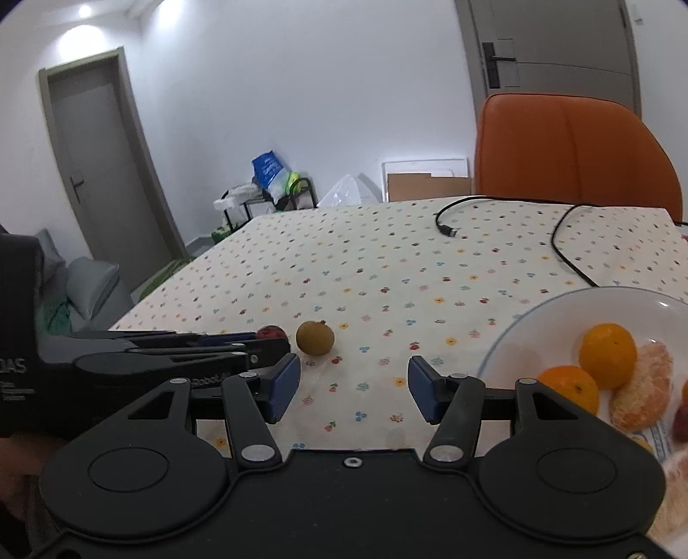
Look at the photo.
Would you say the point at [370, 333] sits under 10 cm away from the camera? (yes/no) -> No.
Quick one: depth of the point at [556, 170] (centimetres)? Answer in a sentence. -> In this image, the depth of the point at [556, 170] is roughly 45.9 cm.
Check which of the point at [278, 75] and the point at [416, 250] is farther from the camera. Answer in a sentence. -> Between the point at [278, 75] and the point at [416, 250], the object deeper in the scene is the point at [278, 75].
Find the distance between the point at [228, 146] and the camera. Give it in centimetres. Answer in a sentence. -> The point at [228, 146] lies at roughly 200.2 cm from the camera.
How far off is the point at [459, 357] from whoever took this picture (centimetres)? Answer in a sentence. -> The distance from the camera to the point at [459, 357] is 20.5 cm.
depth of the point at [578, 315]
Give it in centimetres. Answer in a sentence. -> The point at [578, 315] sits 16.6 cm from the camera.
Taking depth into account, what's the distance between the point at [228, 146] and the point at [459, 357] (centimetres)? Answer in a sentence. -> The estimated distance from the point at [459, 357] to the point at [228, 146] is 227.9 cm.
